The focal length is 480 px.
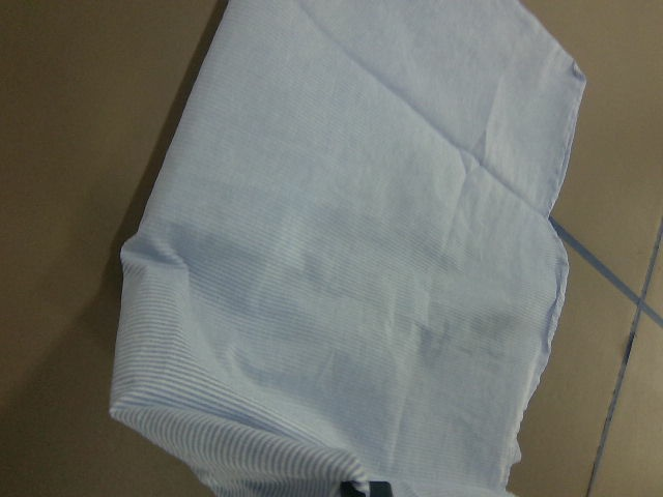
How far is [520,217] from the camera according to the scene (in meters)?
0.442

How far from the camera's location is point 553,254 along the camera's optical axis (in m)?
0.469

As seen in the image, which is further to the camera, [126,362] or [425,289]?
[425,289]

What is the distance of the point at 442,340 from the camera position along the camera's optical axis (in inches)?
15.38

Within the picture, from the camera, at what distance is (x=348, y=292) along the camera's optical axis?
33.8cm

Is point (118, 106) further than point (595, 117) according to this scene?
No

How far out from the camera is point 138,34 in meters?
0.264

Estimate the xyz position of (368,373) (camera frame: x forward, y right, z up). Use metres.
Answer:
(0.348, 0.026, -0.088)

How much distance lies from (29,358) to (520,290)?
38.6 centimetres

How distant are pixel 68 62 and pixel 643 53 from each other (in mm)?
609

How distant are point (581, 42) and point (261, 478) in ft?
1.698

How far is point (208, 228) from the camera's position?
280 mm

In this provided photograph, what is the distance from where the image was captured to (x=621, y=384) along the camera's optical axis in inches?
22.26

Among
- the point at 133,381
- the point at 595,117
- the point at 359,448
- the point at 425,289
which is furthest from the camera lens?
the point at 595,117

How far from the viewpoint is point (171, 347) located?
0.726ft

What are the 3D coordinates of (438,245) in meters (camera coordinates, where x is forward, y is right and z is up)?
(0.389, 0.086, 0.004)

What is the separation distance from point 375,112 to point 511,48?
0.546ft

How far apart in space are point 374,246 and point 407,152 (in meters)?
0.079

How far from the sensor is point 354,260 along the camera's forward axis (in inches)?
13.49

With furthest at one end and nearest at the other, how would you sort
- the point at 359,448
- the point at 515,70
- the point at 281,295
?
the point at 515,70, the point at 359,448, the point at 281,295

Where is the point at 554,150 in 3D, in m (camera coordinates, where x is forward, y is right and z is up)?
(0.458, 0.212, 0.096)

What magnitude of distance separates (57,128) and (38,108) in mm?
12

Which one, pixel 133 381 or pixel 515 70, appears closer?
pixel 133 381
